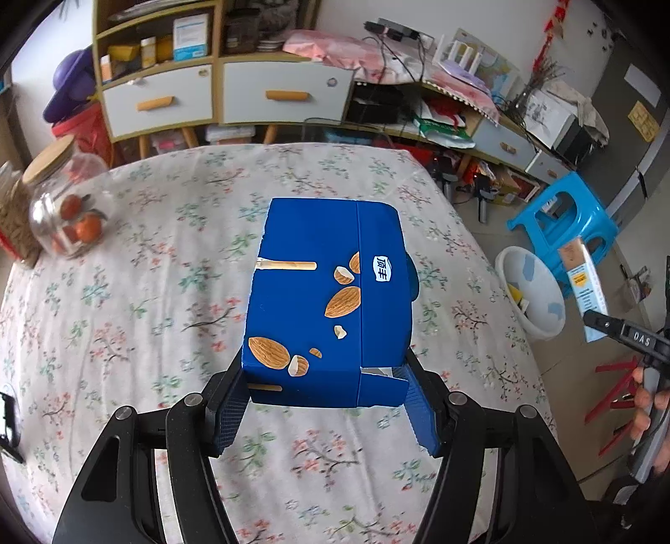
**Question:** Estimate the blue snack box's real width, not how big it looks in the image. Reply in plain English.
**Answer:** I'd put it at 2.6 inches.

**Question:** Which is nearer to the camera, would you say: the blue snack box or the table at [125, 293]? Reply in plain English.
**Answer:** I'd say the blue snack box.

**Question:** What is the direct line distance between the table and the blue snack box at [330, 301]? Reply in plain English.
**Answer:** They're about 8.9 inches apart.

